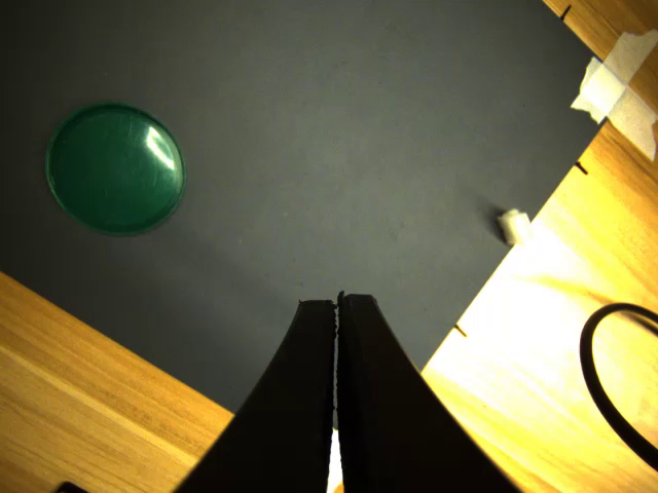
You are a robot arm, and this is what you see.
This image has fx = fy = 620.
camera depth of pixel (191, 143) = 35.9 centimetres
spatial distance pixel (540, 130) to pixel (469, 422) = 19.2 centimetres
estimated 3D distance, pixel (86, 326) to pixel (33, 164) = 9.5 centimetres
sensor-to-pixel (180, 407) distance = 37.4 centimetres
